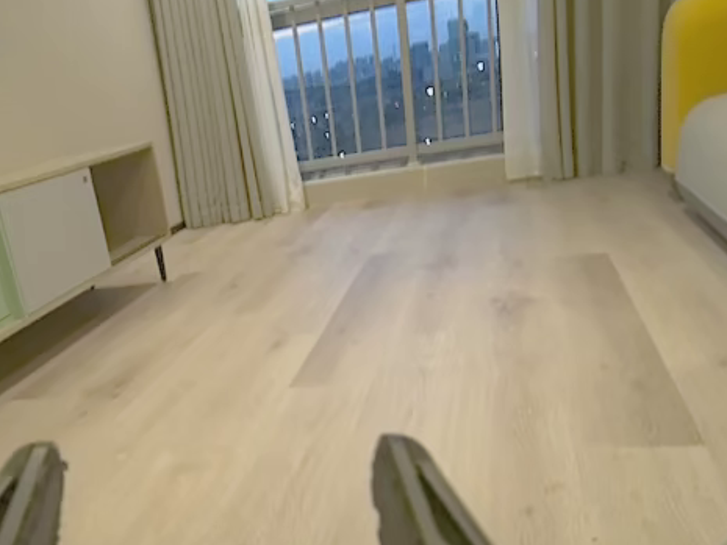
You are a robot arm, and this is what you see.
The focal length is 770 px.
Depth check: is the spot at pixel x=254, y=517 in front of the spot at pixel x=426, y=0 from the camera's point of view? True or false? true
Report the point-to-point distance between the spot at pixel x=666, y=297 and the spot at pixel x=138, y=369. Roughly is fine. 4 feet
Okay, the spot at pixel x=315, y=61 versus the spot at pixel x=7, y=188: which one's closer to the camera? the spot at pixel x=7, y=188
